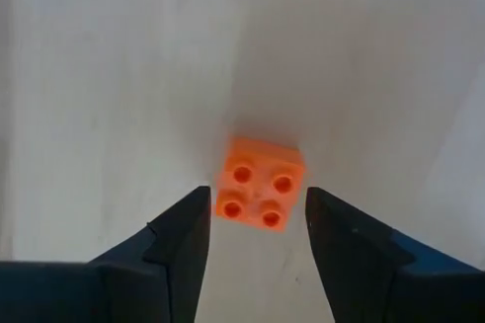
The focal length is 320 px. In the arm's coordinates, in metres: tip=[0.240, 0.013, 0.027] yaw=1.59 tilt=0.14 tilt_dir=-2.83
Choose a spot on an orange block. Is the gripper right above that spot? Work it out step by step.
Orange block: pixel (261, 185)
Where the gripper would land: (254, 185)
Error right in the image ~ 0.003 m
Error up in the image ~ 0.000 m
Image right, in the arm's axes = (cos(yaw), sin(yaw)) = (cos(1.59), sin(1.59)) = (-0.019, 1.000)
Image up, in the arm's axes = (-sin(yaw), cos(yaw)) = (-1.000, -0.019)
Move = error right * image right + error up * image up = 0.003 * (-0.019, 1.000) + 0.000 * (-1.000, -0.019) = (0.000, 0.003) m
Target = tip + move = (0.240, 0.013) + (0.000, 0.003) = (0.240, 0.016) m
Length of the move = sqrt(0.000**2 + 0.003**2) = 0.003 m
Lined up (within 0.02 m)? 0.003 < 0.02, so yes
